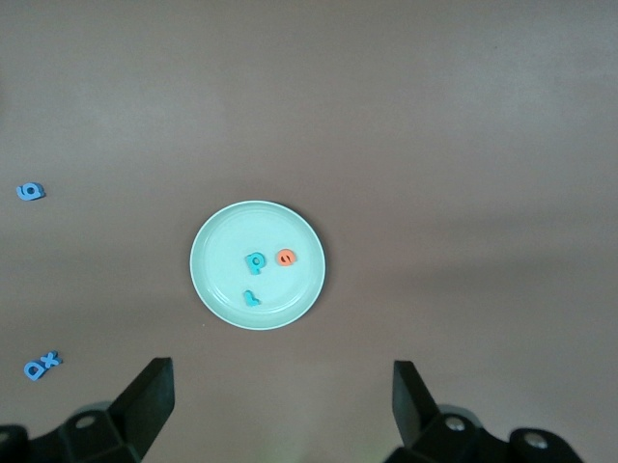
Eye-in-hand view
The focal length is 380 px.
In gripper-forward terms, how far away is the blue plate at (258, 262) from the tips, in m? Answer in a sentence.

It's 0.403 metres.

The blue plate at (258, 262) sits on which side of the fingers, left or right? Tell me briefly.

Left for the blue plate at (258, 262).

